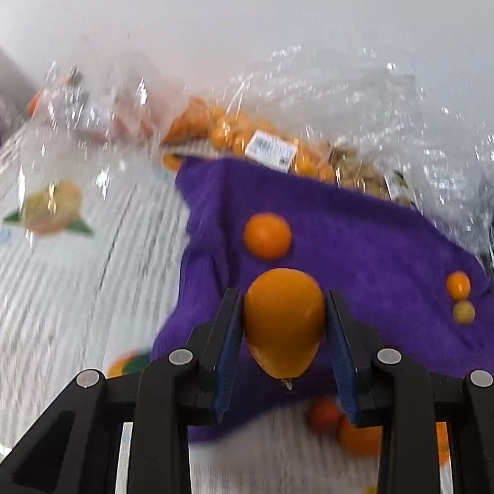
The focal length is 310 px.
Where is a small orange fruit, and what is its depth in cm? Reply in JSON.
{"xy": [267, 233], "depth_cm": 25.5}
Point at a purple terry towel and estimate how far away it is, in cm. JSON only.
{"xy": [371, 249], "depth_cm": 33.7}
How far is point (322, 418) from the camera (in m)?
0.164
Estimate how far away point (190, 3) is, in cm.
34.6
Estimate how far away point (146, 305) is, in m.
0.197
